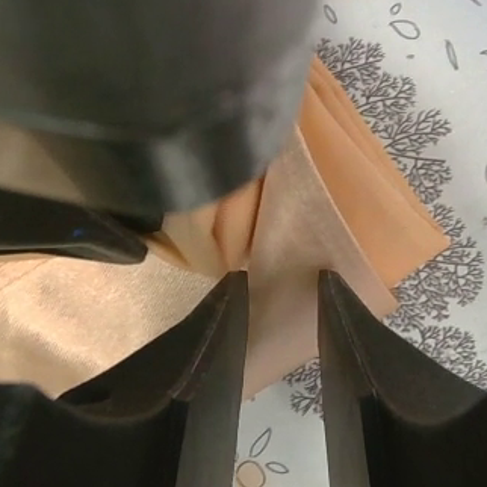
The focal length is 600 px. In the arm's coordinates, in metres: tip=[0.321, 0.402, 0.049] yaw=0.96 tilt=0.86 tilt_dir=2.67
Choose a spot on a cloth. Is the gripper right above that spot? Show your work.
Cloth: pixel (49, 321)
Going straight down, the gripper lands at: (285, 278)
Error right in the image ~ -0.079 m
Error up in the image ~ -0.018 m
Image right, in the arm's axes = (cos(yaw), sin(yaw)) = (cos(0.96), sin(0.96)) = (0.574, 0.819)
Image up, in the arm's axes = (-sin(yaw), cos(yaw)) = (-0.819, 0.574)
Move = error right * image right + error up * image up = -0.079 * (0.574, 0.819) + (-0.018) * (-0.819, 0.574) = (-0.031, -0.075) m
New position = tip + move = (0.321, 0.402) + (-0.031, -0.075) = (0.290, 0.327) m
Length of the move = sqrt((-0.031)**2 + (-0.075)**2) = 0.081 m
Lined up (within 0.02 m)? 0.081 >= 0.02, so no
